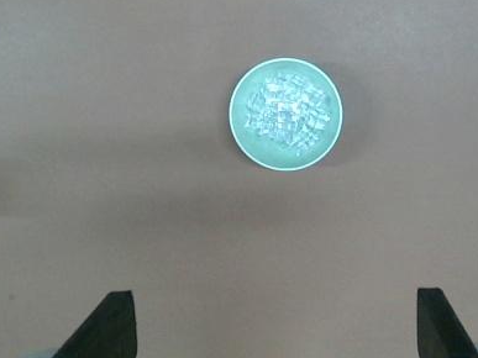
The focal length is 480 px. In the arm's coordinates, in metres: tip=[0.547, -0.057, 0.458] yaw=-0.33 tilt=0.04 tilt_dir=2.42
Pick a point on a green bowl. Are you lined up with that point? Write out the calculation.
Green bowl: at (262, 149)
Going straight down, the gripper lands at: (309, 136)
Gap right in the image ≈ -0.059 m
Gap up in the image ≈ -0.015 m
Image right, in the arm's axes = (cos(yaw), sin(yaw)) = (cos(-0.33), sin(-0.33)) = (0.946, -0.324)
Image up, in the arm's axes = (-sin(yaw), cos(yaw)) = (0.324, 0.946)
Move = gap right × image right + gap up × image up = -0.059 × (0.946, -0.324) + (-0.015) × (0.324, 0.946) = (-0.061, 0.005) m
Target = tip + move = (0.547, -0.057) + (-0.061, 0.005) = (0.486, -0.052) m
Distance to move = √((-0.061)² + 0.005²) = 0.061 m
Lined up (within 0.02 m)? 0.061 ≥ 0.02, so no
